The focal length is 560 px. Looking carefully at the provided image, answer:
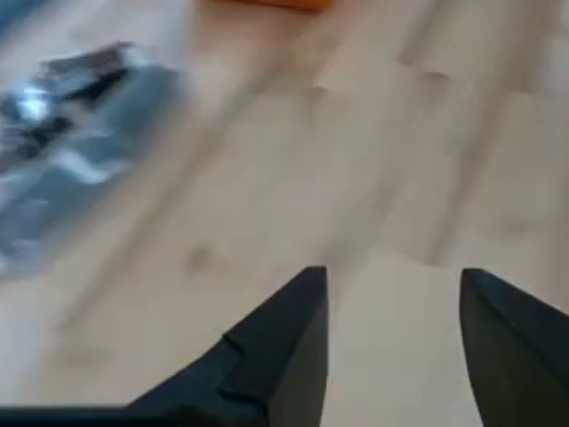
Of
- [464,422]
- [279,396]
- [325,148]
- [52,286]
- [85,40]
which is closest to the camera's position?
[279,396]

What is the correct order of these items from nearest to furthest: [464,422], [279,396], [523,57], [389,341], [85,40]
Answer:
[279,396] < [464,422] < [389,341] < [523,57] < [85,40]

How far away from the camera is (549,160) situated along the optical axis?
327mm

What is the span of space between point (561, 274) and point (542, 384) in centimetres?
24.0

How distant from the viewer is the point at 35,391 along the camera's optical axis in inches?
11.23

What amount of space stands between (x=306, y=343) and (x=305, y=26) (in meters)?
0.399

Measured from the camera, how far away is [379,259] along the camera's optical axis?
303mm

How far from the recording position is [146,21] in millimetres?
469

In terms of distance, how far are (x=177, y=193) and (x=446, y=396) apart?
0.196 meters

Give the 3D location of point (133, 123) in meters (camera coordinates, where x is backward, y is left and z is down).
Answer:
(-0.363, 0.094, -0.057)

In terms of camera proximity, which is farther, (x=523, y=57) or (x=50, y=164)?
(x=523, y=57)

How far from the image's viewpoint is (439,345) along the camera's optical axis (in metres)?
0.269

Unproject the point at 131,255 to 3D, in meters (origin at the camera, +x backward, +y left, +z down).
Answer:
(-0.327, 0.085, 0.024)

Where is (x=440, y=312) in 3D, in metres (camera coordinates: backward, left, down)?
(-0.278, -0.080, 0.050)

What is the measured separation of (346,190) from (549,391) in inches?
10.61

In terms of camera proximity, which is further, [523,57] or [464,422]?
[523,57]

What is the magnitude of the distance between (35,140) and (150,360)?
16.4 cm

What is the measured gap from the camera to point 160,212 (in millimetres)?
343

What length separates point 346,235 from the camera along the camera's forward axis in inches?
12.40

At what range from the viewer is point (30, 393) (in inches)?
11.22

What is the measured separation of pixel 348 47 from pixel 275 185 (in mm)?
142

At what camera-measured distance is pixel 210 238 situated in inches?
12.85
